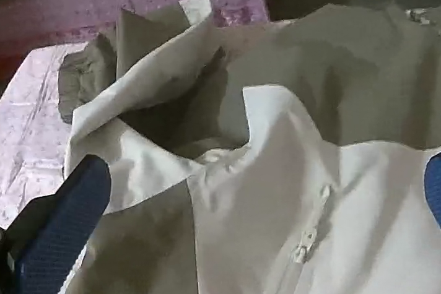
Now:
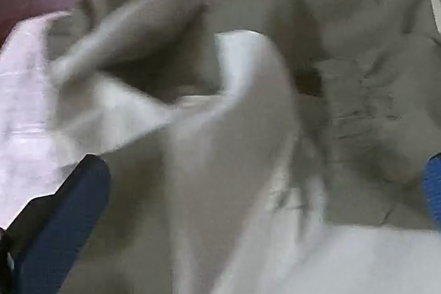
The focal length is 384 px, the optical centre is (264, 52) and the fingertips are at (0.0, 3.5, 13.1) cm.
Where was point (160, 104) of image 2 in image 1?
[183, 159]
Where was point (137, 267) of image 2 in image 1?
out of view
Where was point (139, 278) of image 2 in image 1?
out of view
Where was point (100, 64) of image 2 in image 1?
[120, 112]
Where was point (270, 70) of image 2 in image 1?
[295, 124]
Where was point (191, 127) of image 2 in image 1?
[215, 181]
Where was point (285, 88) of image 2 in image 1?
[310, 142]
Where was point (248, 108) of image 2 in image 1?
[273, 162]
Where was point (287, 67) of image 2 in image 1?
[311, 121]
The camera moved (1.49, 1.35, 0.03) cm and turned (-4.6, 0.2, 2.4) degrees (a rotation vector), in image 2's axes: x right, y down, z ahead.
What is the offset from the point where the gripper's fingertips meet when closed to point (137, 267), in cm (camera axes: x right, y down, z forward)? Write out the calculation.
Same point in image 1: out of view, so can't triangulate
Estimated depth ≈ 16.0 cm
Right of the camera ≈ -6.3 cm
Down from the camera ≈ 10.6 cm
From the fingertips = (right, down, depth) − fingertips = (-6.3, 10.6, 16.0) − (0.0, 3.5, 13.1) = (-6.3, 7.1, 2.9) cm
If I closed now, would that point be between the fingertips? no
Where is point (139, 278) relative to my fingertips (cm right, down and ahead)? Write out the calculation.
Same point in image 1: out of view, so can't triangulate
Estimated depth ≈ 15.9 cm
Right of the camera ≈ -6.2 cm
Down from the camera ≈ 11.3 cm
From the fingertips = (right, down, depth) − fingertips = (-6.2, 11.3, 15.9) − (0.0, 3.5, 13.1) = (-6.2, 7.8, 2.8) cm
If I closed now, would that point be between the fingertips? no
